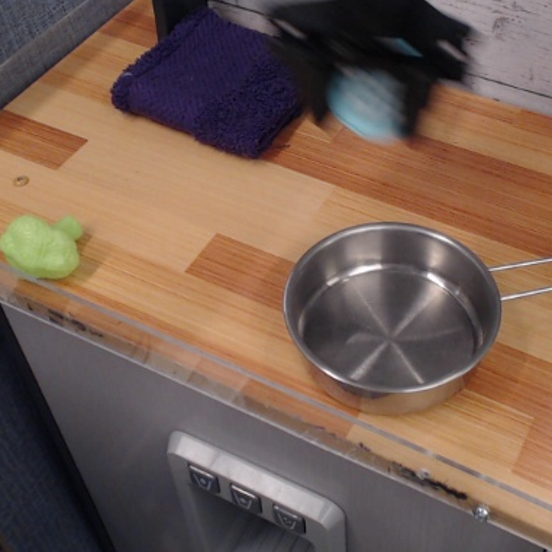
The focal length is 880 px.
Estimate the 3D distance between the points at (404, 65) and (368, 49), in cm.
2.1
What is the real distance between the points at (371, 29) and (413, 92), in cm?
3.7
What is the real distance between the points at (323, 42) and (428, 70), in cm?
5.5
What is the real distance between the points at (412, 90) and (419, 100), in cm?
0.7
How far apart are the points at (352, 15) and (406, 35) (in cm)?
2.6
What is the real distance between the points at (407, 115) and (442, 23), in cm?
5.0
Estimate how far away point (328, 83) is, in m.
0.449
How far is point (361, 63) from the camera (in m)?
0.421
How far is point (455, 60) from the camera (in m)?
0.404
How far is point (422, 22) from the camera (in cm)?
39.9
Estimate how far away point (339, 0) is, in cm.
38.7
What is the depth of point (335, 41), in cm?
42.2
